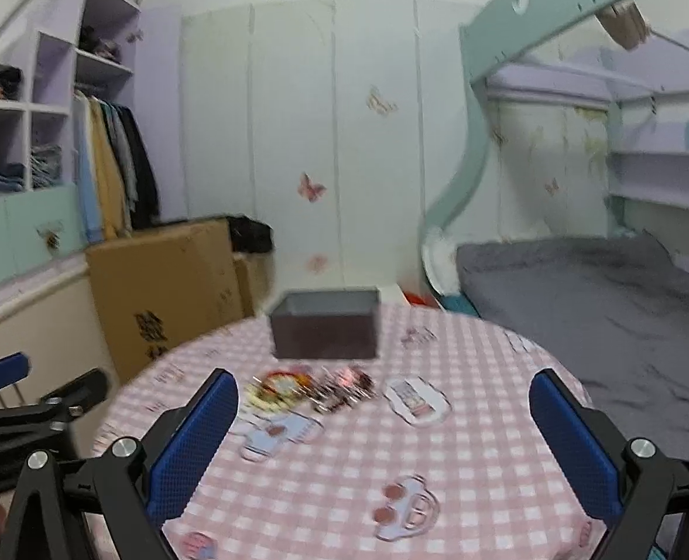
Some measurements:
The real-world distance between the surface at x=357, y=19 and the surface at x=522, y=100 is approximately 2.9 feet.
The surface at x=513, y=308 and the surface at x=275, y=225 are 3.6 feet apart.
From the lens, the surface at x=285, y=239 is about 5.5 feet away.
